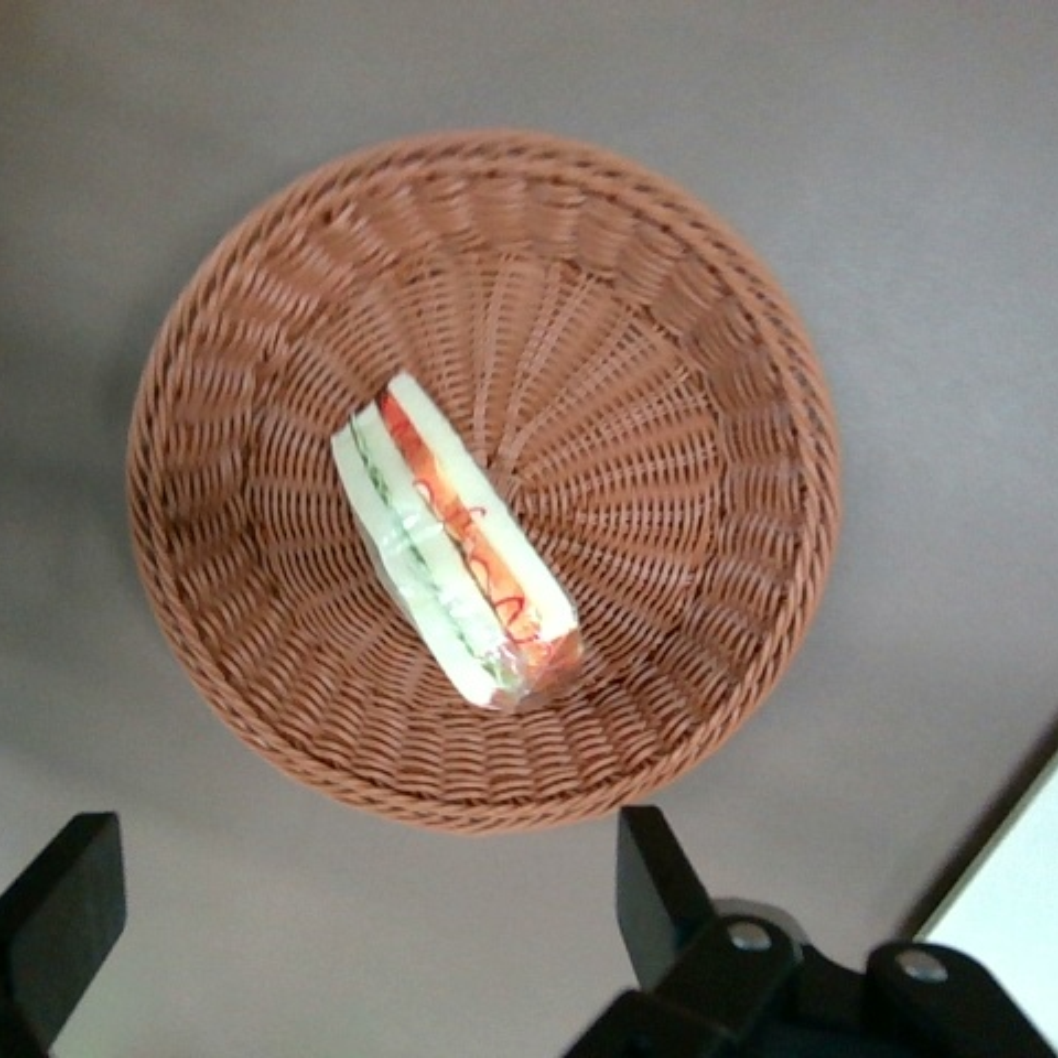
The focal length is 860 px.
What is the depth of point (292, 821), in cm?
45.7
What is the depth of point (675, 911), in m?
0.114
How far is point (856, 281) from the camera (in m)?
0.370
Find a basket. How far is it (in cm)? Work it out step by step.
Position in the image: (693, 351)
Endpoints: (128, 482), (838, 482)
Size in pixels = 838 − 128 = 710 px
True size ≈ 28.9 cm
Distance from the camera = focal length × true size / size in pixels = 860 × 28.9 / 710 = 35.0 cm
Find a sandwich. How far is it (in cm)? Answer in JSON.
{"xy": [450, 538], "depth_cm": 32.0}
